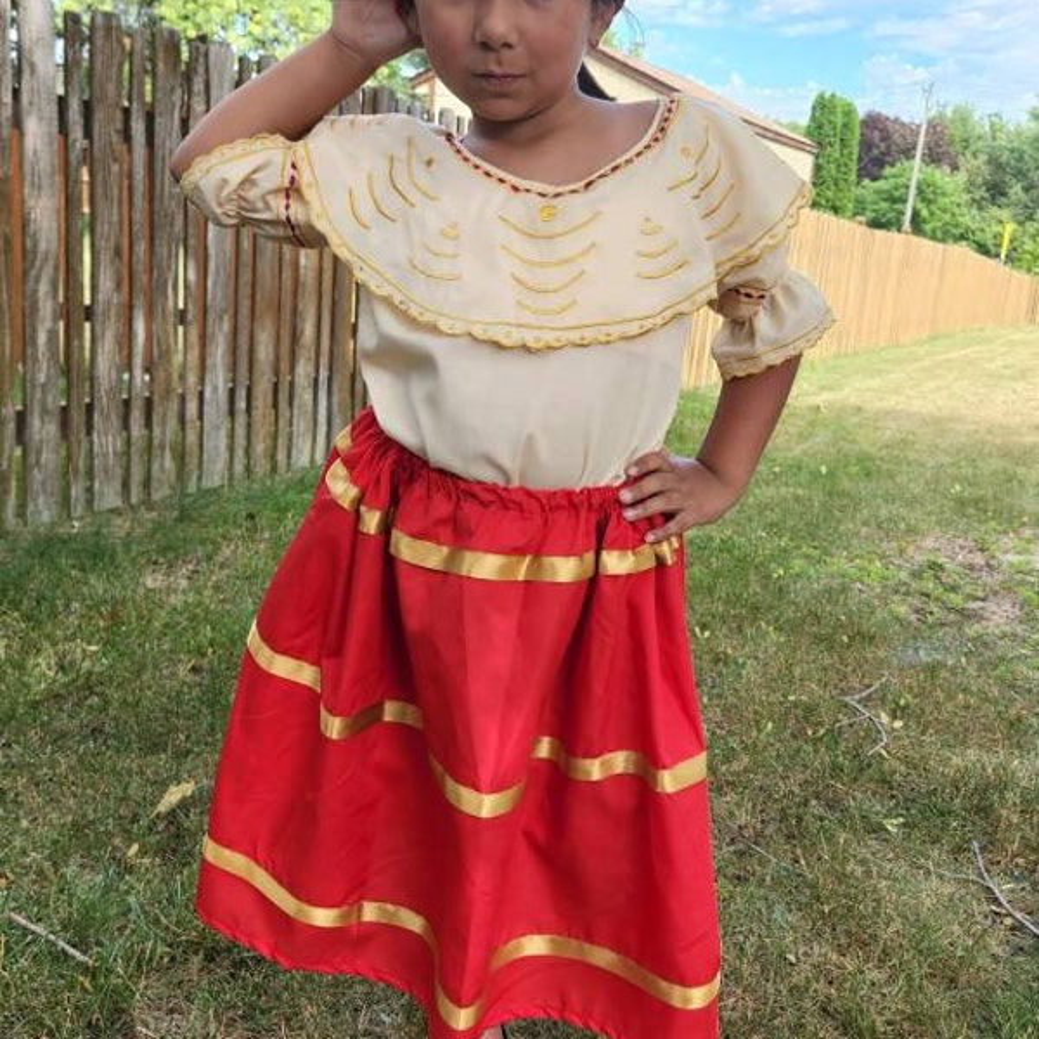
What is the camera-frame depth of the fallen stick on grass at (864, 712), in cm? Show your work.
Opposite edges: (880, 678), (886, 754)
True size across the line of sight ≈ 22.0 cm
Apparent size = √((886 - 880)² + (754 - 678)²) = 76 px
Focal length ≈ 1120 px
Distance from the camera = focal length × true size / apparent size = 1120 × 22.0 / 76 = 324.2 cm
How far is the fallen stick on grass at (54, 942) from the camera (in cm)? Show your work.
Opposite edges: (6, 911), (94, 964)
True size across the line of sight ≈ 19.1 cm
Apparent size = √((94 - 6)² + (964 - 911)²) = 103 px
Distance from the camera = focal length × true size / apparent size = 1120 × 19.1 / 103 = 207.7 cm
